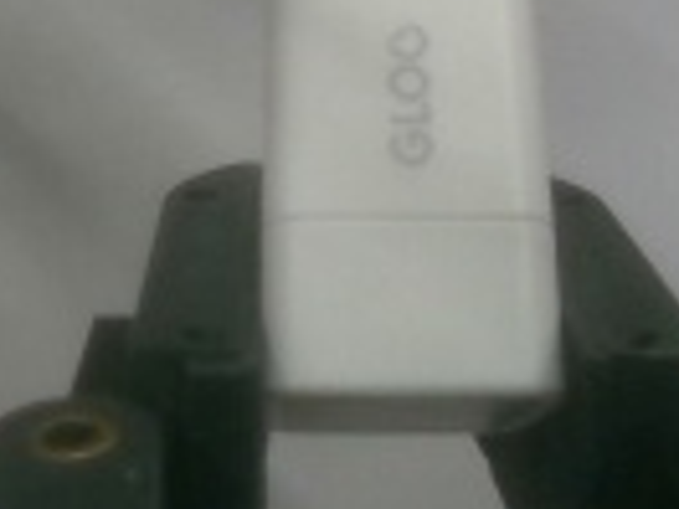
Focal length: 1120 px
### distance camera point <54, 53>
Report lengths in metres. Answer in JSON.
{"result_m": 0.182}

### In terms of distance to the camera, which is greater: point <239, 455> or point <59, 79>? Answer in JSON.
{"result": "point <59, 79>"}

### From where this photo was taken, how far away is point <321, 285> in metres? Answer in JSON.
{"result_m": 0.075}

